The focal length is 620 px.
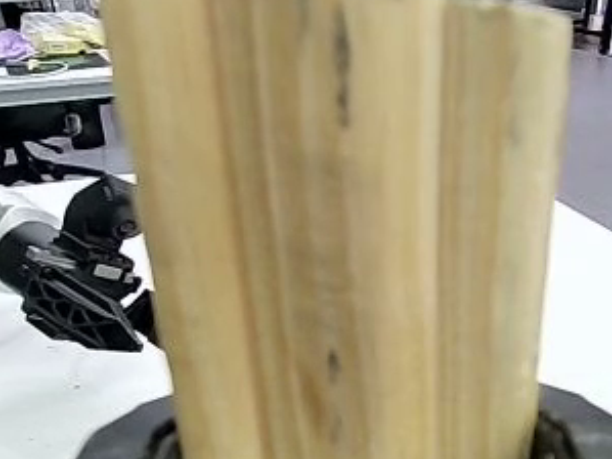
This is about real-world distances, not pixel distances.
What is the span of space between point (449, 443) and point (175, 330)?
33mm

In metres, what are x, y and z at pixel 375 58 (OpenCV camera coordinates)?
(0.006, -0.015, 0.059)

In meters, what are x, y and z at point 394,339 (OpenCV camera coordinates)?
(0.009, 0.012, 0.064)

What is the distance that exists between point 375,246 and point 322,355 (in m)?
0.01

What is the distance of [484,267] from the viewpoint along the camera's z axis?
6.4 cm

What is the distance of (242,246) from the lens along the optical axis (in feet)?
0.21

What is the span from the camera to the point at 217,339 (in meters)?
0.07

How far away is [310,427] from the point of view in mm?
66

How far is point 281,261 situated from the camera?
6.3cm

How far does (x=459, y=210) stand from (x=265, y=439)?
33 millimetres

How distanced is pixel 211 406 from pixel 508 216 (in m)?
0.04

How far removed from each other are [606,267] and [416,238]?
563 millimetres

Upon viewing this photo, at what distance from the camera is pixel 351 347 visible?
0.06 m

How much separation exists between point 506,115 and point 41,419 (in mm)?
439

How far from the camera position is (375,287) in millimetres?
63

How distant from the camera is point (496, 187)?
0.208 feet

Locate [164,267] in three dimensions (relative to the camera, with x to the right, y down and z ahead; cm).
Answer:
(-1.5, 0.4, 6.8)

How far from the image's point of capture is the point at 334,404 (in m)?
0.07
